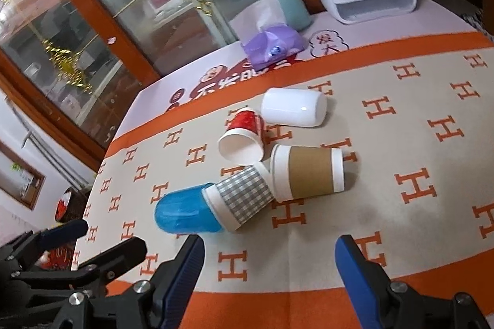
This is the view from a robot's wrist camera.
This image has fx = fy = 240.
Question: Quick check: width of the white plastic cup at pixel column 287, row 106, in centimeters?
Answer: 6.0cm

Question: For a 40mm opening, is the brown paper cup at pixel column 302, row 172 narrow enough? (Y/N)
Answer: N

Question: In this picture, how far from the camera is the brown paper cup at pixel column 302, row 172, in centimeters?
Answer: 27.9cm

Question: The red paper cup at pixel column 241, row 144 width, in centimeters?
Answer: 6.4cm

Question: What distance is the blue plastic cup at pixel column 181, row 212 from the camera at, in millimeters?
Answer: 323mm

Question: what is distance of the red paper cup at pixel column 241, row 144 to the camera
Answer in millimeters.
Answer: 373mm

